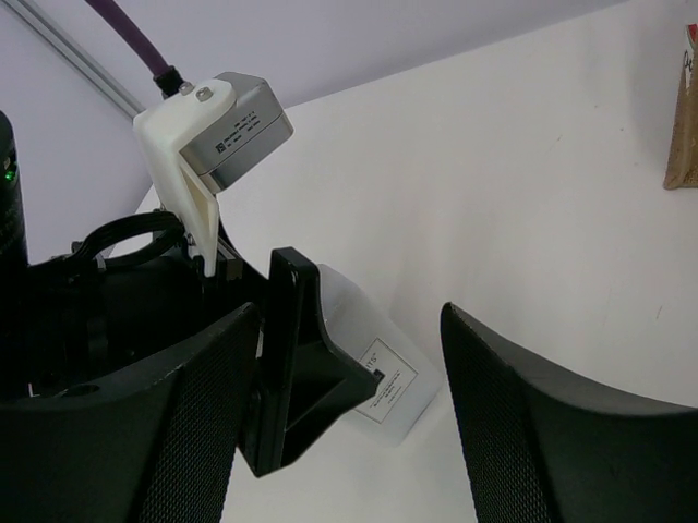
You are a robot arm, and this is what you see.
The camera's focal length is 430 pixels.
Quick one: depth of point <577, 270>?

Estimated at 345 mm.

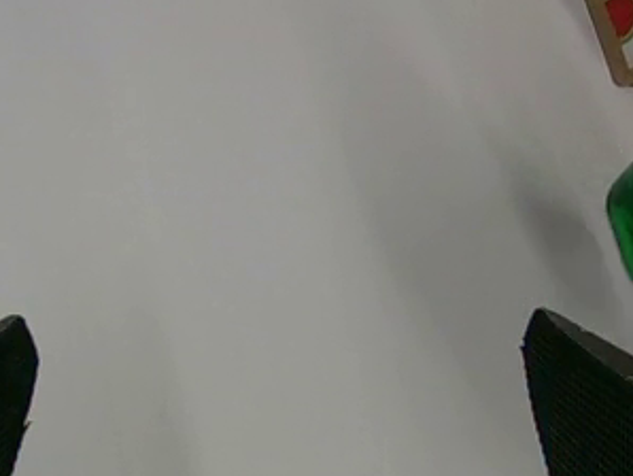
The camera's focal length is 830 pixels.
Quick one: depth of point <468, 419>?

Estimated at 398 mm.

